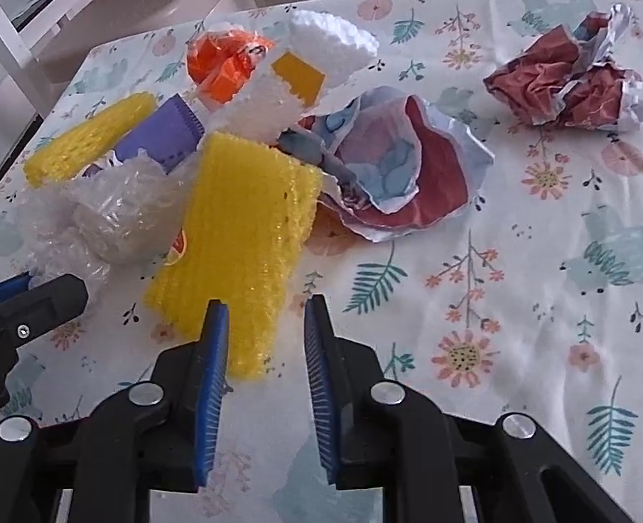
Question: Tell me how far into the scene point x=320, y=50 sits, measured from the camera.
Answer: Close to 145 mm.

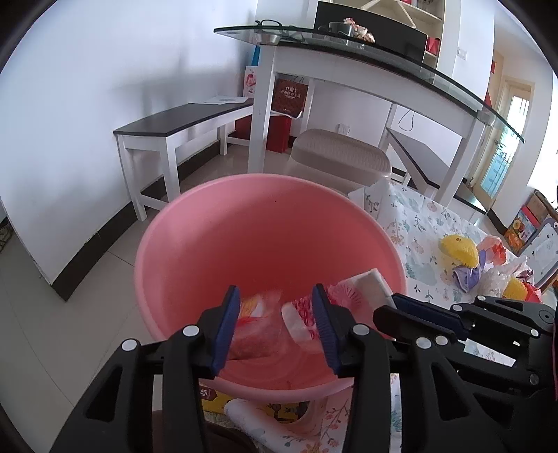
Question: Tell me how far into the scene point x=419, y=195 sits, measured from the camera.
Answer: Close to 346 mm.

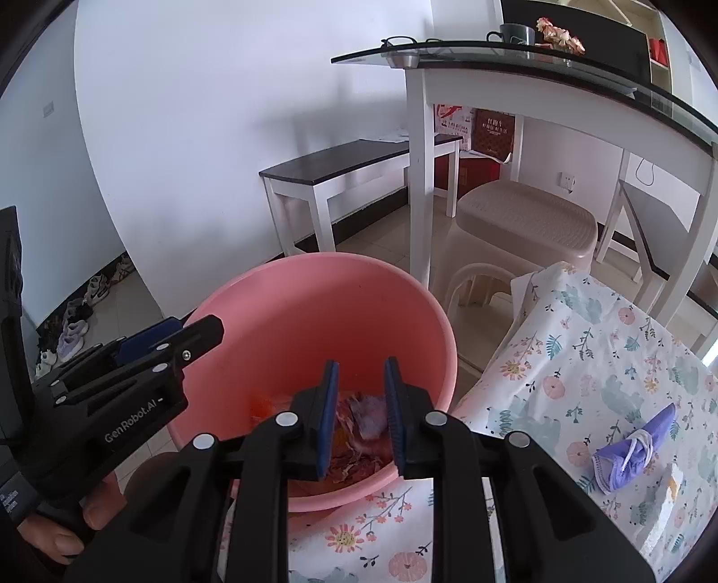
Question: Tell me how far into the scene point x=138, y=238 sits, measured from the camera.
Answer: Close to 625 mm.

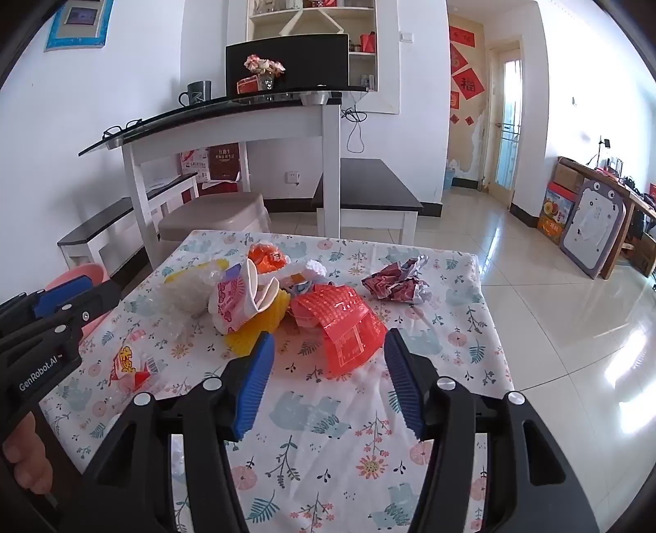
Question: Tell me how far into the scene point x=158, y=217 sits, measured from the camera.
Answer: Close to 1402 mm.

